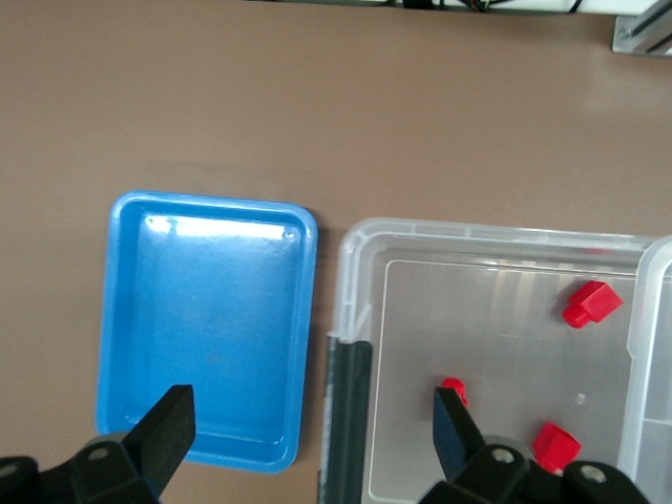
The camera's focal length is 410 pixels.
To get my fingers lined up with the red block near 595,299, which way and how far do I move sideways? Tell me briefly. Something like 0.296 meters to the right.
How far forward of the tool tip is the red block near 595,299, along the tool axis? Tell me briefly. Around 0.287 meters to go.
